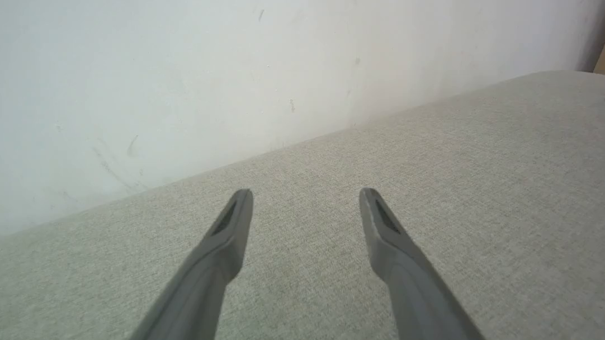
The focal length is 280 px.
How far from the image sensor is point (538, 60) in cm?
67.3

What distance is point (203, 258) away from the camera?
74 millimetres

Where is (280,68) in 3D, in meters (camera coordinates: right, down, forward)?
(-0.032, -0.148, 0.396)

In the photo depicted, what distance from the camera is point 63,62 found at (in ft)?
0.95

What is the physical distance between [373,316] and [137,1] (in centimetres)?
36.6

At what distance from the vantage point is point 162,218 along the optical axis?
22.9cm

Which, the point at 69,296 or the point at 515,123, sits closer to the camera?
the point at 69,296

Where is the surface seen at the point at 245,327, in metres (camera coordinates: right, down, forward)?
(-0.027, 0.074, 0.133)

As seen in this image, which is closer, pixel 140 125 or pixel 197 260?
pixel 197 260

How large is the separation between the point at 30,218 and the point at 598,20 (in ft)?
4.55

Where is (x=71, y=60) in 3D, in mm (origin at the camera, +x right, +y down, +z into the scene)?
(-248, -117, 293)

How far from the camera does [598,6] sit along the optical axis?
0.69 meters

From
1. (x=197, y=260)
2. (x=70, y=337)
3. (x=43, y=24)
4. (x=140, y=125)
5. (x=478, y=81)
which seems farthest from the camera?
(x=478, y=81)

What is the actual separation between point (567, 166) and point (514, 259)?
0.394 ft

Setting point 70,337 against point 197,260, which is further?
point 70,337

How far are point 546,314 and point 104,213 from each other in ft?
1.05

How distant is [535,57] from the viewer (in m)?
0.66

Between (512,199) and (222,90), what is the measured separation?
0.34m

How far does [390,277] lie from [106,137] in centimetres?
38.4

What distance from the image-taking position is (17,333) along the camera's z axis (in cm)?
15.4

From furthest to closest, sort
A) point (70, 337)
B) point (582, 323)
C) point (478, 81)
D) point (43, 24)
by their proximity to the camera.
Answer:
point (478, 81), point (43, 24), point (70, 337), point (582, 323)

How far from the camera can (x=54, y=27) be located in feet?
0.90

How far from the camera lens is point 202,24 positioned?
0.33 m
